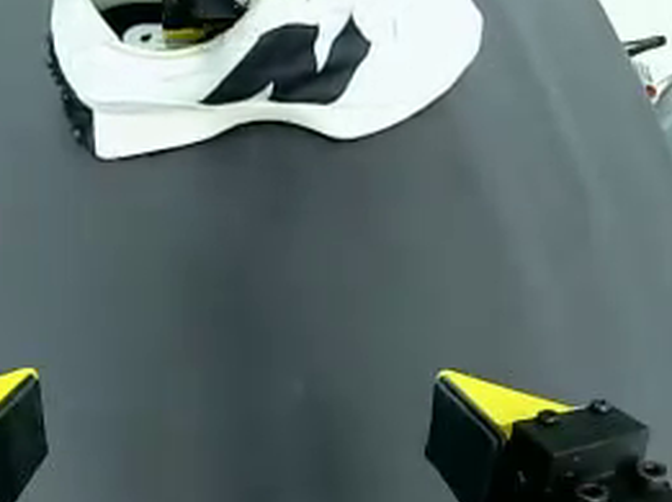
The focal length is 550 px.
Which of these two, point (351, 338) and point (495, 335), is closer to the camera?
point (351, 338)

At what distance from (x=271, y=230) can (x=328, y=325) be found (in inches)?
2.58

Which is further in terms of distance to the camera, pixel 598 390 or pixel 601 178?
pixel 601 178

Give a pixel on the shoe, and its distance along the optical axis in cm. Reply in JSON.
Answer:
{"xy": [281, 50], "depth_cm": 27.8}

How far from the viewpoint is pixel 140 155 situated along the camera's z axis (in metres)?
0.315

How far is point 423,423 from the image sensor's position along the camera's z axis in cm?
30.8

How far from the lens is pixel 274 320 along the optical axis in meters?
0.305

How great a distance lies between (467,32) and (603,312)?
0.729 ft

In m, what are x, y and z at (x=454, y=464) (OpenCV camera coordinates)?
(0.025, 0.043, 0.103)

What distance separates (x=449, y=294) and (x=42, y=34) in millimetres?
332

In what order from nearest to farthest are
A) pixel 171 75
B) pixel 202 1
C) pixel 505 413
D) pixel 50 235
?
pixel 505 413
pixel 202 1
pixel 171 75
pixel 50 235

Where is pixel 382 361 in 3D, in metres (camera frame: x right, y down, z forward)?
(0.028, 0.065, 0.314)

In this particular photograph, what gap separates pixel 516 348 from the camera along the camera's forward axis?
1.107 feet

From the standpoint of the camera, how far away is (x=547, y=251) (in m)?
0.367

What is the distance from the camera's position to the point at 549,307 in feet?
1.159

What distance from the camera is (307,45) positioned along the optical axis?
28.5 centimetres

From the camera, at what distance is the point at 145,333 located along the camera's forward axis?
0.284 m

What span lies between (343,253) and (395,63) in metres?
0.123
